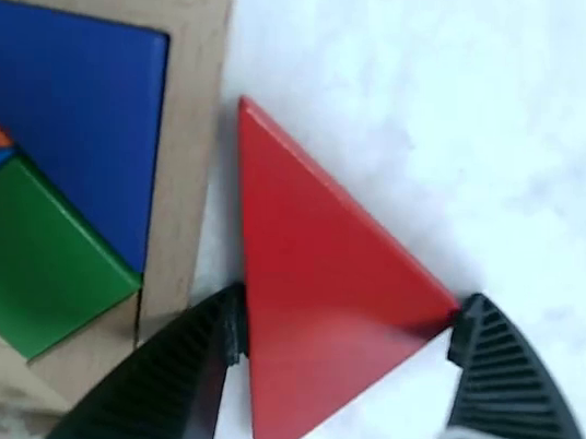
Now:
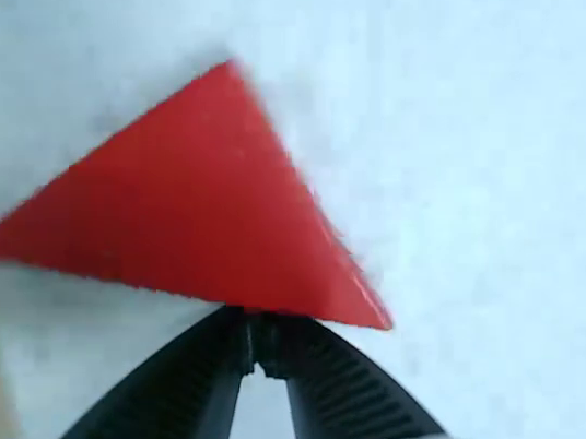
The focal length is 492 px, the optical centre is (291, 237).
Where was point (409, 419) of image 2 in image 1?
on the gripper
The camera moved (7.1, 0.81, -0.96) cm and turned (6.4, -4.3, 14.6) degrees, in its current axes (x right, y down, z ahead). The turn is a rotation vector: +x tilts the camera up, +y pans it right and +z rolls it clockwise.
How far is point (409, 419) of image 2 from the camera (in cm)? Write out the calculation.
In image 1: it moves with the camera, so can't triangulate
Depth ≈ 8.9 cm
